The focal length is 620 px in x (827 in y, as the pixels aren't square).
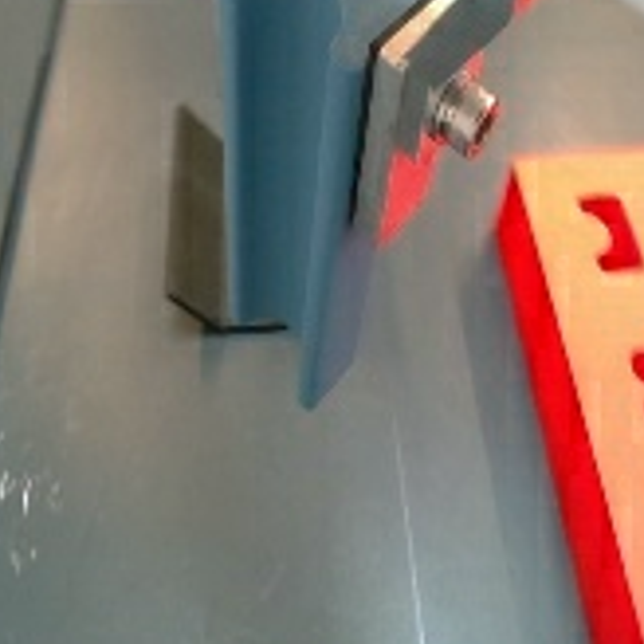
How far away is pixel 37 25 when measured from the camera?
47.5cm

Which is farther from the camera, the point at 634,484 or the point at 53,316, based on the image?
the point at 53,316

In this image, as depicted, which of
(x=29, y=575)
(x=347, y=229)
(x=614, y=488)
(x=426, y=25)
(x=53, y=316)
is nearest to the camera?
(x=426, y=25)

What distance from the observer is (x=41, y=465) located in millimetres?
342

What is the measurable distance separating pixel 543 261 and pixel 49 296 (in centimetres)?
30.2

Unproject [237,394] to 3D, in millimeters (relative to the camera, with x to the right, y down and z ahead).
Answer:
(-50, 32, 364)

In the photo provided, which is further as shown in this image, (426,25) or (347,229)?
(347,229)

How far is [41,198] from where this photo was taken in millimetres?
419

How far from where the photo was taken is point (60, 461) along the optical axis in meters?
0.343

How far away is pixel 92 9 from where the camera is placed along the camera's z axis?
0.506 metres

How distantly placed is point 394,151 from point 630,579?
0.229 meters

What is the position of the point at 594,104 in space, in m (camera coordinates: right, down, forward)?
(0.206, -0.124, 0.472)

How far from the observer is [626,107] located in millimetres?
471

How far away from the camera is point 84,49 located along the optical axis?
48.5 centimetres

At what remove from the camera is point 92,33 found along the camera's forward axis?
0.494m

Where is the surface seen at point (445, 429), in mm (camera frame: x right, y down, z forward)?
(70, 45, 360)

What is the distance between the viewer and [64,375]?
1.195ft

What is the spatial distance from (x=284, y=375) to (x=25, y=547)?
0.520 feet

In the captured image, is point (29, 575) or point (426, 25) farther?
point (29, 575)

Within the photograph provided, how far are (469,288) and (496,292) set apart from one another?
17mm

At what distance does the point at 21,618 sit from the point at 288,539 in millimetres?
139

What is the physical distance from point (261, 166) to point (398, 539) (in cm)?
21.9

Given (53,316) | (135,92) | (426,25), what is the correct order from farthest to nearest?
(135,92)
(53,316)
(426,25)
